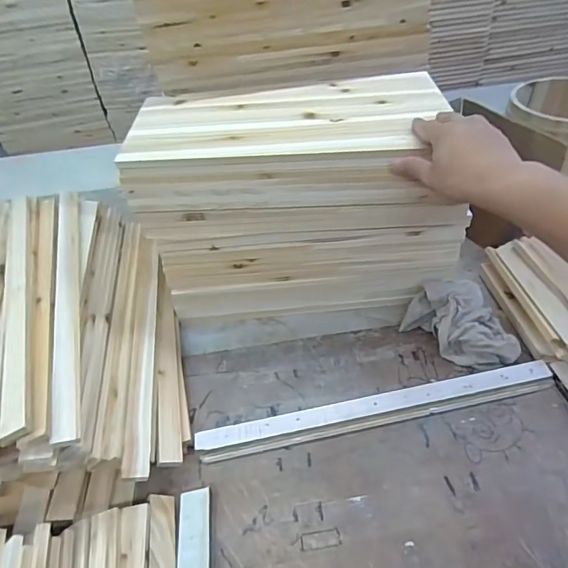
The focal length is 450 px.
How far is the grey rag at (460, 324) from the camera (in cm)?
63.1
